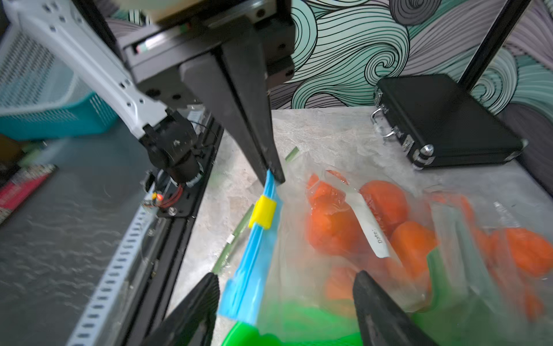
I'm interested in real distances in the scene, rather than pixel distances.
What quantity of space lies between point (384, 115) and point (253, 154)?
1.801ft

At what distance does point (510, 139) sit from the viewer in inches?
15.90

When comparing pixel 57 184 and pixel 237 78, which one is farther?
pixel 57 184

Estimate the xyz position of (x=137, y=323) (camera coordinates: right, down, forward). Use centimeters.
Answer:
(-21.8, 21.3, 29.2)

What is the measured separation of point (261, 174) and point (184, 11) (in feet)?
0.301

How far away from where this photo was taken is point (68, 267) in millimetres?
349

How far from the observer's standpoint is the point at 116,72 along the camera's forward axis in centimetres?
29.7

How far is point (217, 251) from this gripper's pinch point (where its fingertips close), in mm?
296

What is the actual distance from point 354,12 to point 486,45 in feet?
1.260

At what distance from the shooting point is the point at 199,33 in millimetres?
102

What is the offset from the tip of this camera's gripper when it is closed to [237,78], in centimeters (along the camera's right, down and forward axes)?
(-2.5, -9.7, 1.0)

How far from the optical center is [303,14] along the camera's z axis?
0.498 metres

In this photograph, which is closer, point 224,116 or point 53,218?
point 224,116

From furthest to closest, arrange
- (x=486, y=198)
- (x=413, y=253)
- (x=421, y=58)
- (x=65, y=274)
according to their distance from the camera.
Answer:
(x=421, y=58), (x=486, y=198), (x=65, y=274), (x=413, y=253)

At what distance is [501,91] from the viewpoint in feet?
1.714

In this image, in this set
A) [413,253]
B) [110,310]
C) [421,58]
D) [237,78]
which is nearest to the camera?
[237,78]

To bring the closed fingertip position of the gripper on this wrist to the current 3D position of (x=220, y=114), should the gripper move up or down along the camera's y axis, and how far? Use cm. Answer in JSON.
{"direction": "up", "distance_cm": 8.1}

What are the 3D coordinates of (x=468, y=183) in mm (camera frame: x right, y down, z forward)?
(401, 25, 417)

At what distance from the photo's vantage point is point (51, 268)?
350mm

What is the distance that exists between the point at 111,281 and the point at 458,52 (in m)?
0.966

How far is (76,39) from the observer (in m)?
0.265

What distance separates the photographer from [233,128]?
0.113 metres

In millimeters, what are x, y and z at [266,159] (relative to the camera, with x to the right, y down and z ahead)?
(-9, -7, 121)

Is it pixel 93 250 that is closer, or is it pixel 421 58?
pixel 93 250

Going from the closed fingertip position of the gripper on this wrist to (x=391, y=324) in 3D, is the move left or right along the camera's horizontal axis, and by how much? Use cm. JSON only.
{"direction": "right", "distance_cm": 3.5}

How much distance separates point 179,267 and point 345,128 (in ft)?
1.615

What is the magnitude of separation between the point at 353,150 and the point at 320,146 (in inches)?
3.18
